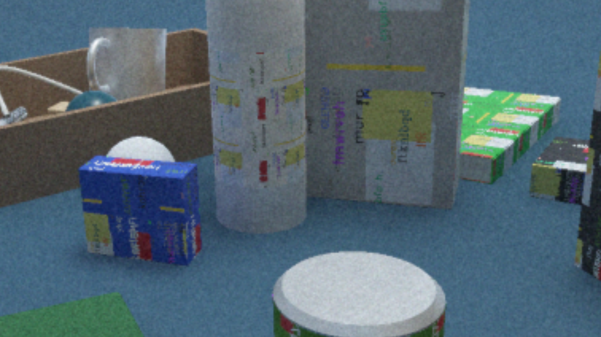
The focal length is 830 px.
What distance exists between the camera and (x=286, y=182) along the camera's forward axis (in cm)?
67.1

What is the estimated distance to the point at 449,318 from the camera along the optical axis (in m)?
0.560

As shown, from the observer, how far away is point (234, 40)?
0.624m

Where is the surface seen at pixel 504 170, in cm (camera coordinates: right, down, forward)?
(18.1, 0.3, 79.8)

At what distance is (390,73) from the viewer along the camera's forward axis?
2.271 feet

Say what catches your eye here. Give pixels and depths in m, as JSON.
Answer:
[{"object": "box", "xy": [142, 209], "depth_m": 0.616}]

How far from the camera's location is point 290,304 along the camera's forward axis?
360mm

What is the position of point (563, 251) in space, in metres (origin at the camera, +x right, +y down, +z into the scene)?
(0.188, 0.061, 0.650)

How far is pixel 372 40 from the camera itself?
0.686 meters

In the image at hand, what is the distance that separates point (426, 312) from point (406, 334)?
1.6cm

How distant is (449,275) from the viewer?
2.016ft

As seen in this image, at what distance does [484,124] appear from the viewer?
33.47 inches
